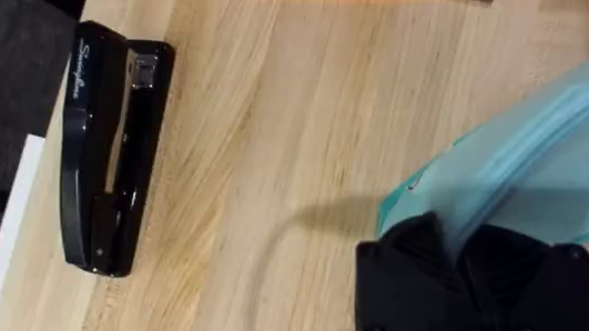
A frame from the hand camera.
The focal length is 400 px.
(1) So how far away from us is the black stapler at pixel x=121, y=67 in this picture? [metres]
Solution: 0.286 metres.
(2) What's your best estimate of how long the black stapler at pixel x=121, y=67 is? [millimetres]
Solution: 164 millimetres.
